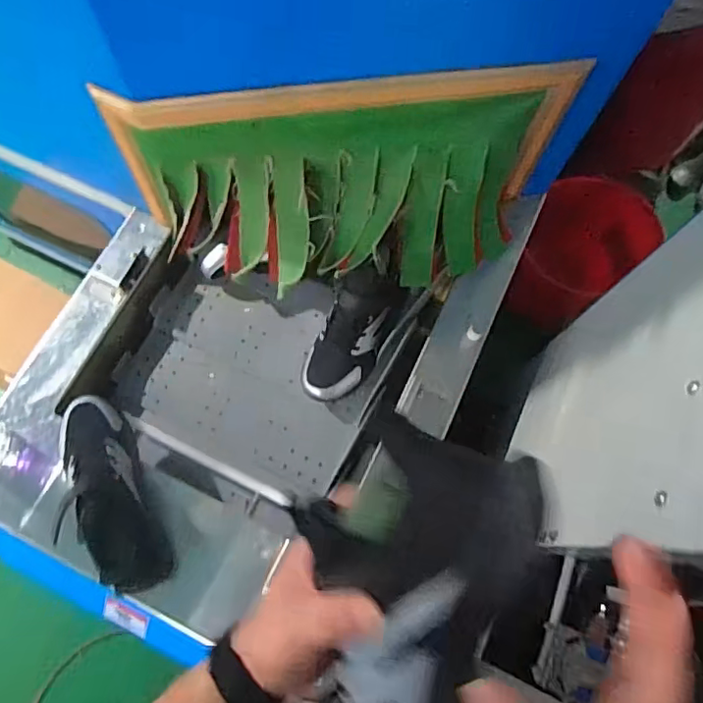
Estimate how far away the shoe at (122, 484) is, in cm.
71.9
